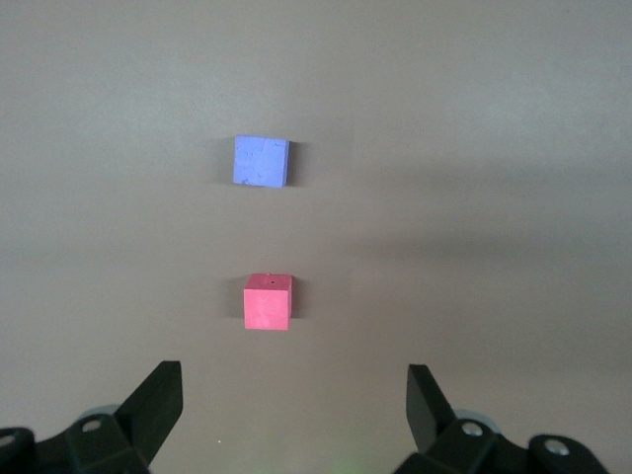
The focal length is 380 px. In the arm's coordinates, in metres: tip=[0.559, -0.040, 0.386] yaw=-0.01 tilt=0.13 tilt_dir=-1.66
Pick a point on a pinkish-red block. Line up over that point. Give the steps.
Pinkish-red block: at (267, 291)
Where the gripper would land: (314, 226)
Offset right in the picture ≈ -0.063 m
Offset up in the picture ≈ -0.078 m
Picture right, in the arm's axes = (cos(yaw), sin(yaw)) = (cos(-0.01), sin(-0.01)) = (1.000, -0.010)
Picture up, in the arm's axes = (-sin(yaw), cos(yaw)) = (0.010, 1.000)
Move = offset right × picture right + offset up × picture up = -0.063 × (1.000, -0.010) + (-0.078) × (0.010, 1.000) = (-0.064, -0.077) m
Goal = tip + move = (0.559, -0.040) + (-0.064, -0.077) = (0.495, -0.117) m
Distance to move = √((-0.064)² + (-0.077)²) = 0.100 m
Lined up already (within 0.02 m)? 0.100 ≥ 0.02, so no
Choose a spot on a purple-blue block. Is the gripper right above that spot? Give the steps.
Purple-blue block: at (260, 155)
Where the gripper would land: (314, 226)
Offset right in the picture ≈ -0.063 m
Offset up in the picture ≈ 0.099 m
Picture right, in the arm's axes = (cos(yaw), sin(yaw)) = (cos(-0.01), sin(-0.01)) = (1.000, -0.010)
Picture up, in the arm's axes = (-sin(yaw), cos(yaw)) = (0.010, 1.000)
Move = offset right × picture right + offset up × picture up = -0.063 × (1.000, -0.010) + 0.099 × (0.010, 1.000) = (-0.062, 0.100) m
Goal = tip + move = (0.559, -0.040) + (-0.062, 0.100) = (0.497, 0.060) m
Distance to move = √((-0.062)² + 0.100²) = 0.118 m
Lined up (within 0.02 m)? 0.118 ≥ 0.02, so no
